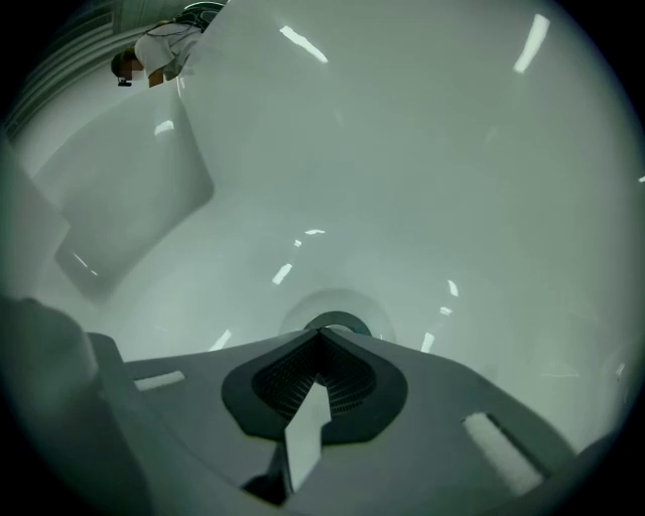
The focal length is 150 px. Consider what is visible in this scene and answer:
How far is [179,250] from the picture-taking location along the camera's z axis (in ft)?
0.933

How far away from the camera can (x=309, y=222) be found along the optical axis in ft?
1.053

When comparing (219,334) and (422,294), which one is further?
(422,294)

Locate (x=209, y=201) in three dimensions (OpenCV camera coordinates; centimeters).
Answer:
(-30.2, -14.9, 34.3)

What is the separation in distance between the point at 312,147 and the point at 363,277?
0.311m

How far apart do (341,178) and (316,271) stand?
0.687 ft

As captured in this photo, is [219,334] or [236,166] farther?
[236,166]

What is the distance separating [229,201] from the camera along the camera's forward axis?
32.8 centimetres

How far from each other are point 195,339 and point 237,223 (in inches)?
10.77

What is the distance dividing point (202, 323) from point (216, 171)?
37.1 centimetres

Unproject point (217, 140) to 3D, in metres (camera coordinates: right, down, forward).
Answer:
(-0.264, -0.292, 0.285)

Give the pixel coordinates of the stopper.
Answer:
(338, 324)

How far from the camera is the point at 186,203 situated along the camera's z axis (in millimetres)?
322

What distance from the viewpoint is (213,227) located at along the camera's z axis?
12.44 inches

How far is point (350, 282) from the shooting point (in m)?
0.313

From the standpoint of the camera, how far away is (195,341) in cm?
24.5

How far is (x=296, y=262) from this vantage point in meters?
0.310
